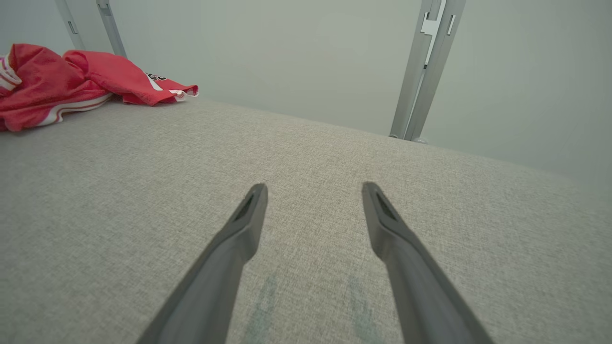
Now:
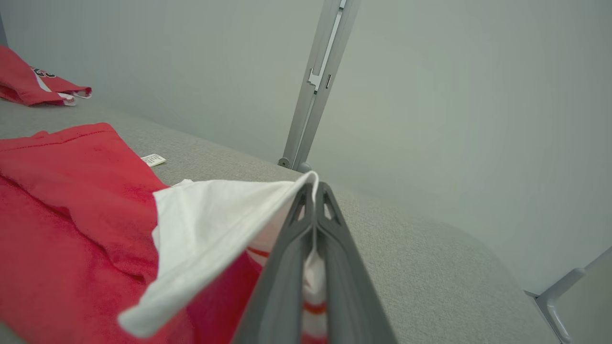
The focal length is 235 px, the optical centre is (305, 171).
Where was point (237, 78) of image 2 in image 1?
[332, 47]
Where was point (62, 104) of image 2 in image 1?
[175, 101]
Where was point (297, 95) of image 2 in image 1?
[408, 51]
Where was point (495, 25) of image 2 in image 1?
out of view
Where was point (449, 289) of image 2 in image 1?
out of view
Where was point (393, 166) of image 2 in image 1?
[556, 126]
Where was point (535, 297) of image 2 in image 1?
out of view
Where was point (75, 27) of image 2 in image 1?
[175, 35]
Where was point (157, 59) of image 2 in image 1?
[248, 47]
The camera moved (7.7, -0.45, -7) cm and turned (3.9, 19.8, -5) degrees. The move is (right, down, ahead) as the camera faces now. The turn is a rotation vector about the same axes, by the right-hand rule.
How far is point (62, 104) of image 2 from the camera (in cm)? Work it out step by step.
Match in image 1: (175, 101)
Lens distortion: too large to triangulate
Estimated depth ≈ 36.8 cm
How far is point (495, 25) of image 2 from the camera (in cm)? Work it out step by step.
Match in image 1: out of view, so can't triangulate
Estimated depth ≈ 49.6 cm
